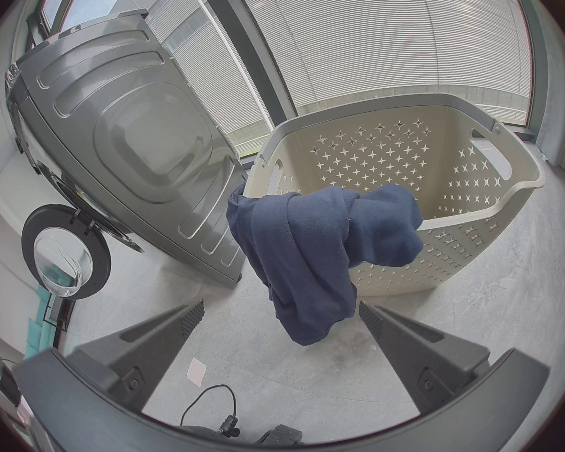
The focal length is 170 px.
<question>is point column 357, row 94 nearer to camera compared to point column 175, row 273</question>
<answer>Yes.</answer>
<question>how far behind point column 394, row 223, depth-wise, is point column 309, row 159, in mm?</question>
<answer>240 mm.</answer>
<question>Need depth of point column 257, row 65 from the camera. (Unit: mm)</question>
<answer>459 mm.</answer>
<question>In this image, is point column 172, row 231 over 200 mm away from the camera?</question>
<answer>Yes.</answer>
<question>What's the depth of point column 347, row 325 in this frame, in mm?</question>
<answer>357 mm.</answer>
